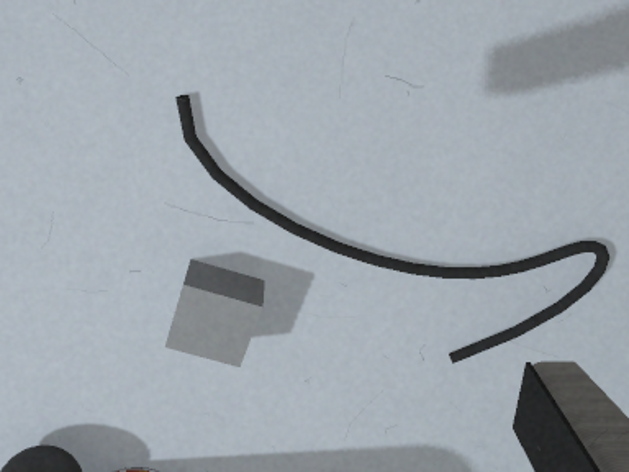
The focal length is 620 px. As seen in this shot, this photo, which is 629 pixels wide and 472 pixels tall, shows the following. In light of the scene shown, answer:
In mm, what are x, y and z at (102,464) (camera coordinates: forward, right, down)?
(297, -105, 114)

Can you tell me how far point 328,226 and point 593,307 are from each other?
4.58 inches

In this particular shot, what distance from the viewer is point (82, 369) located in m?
0.270

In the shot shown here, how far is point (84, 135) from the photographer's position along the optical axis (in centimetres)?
22.2

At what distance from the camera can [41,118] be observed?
0.716 ft

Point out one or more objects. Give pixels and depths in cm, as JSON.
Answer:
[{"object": "block", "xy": [217, 313], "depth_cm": 23.5}]

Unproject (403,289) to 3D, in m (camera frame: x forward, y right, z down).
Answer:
(0.256, 0.036, 0.022)

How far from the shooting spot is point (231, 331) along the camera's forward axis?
0.785 feet

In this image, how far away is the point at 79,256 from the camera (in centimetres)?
24.4

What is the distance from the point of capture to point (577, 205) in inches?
9.52

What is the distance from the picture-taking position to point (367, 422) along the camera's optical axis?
289mm

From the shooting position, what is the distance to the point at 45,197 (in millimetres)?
232
